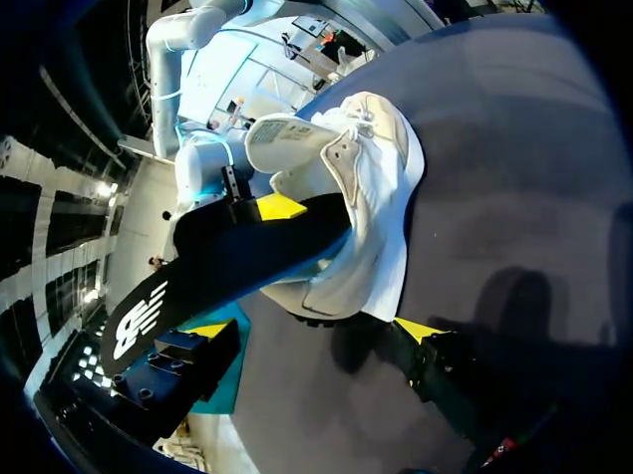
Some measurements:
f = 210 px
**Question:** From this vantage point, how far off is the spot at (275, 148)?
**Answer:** 6.7 in

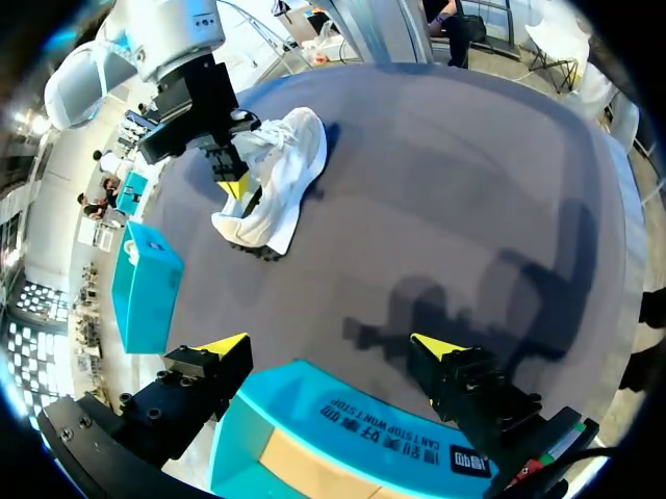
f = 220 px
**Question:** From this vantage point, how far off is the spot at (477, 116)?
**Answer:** 10.2 in

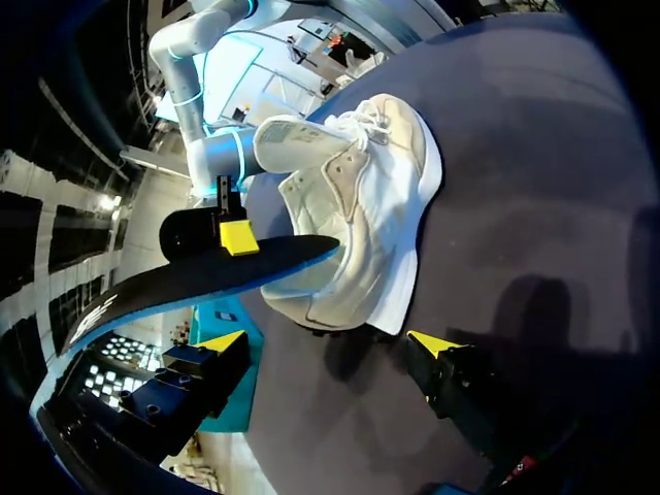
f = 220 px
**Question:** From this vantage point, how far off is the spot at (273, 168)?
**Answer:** 7.2 in

